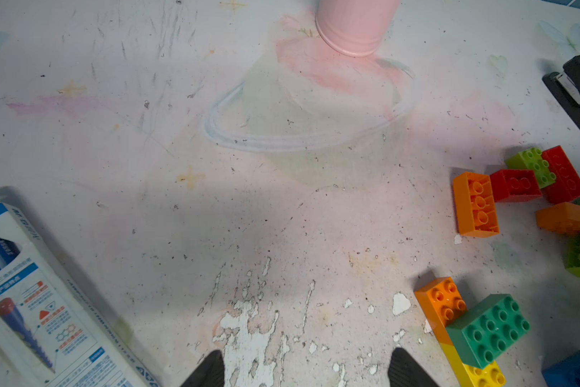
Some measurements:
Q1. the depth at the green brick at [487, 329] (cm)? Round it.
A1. 20

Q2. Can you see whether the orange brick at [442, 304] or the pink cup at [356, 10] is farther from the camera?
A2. pink cup

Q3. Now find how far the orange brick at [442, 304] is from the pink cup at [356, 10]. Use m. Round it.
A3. 0.30

